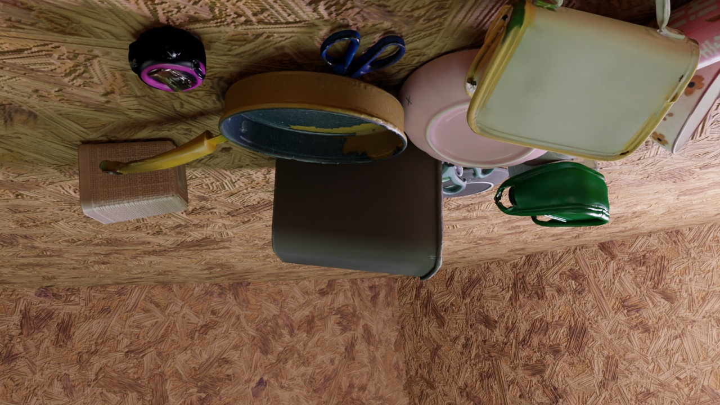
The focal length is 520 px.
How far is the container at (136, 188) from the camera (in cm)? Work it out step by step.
Edge pixels: (78, 182), (186, 182)
Real size ≈ 14.0 cm
Apparent size = 186 − 78 = 108 px
Distance = focal length × real size ÷ apparent size = 520 × 14.0 ÷ 108 = 67.4 cm
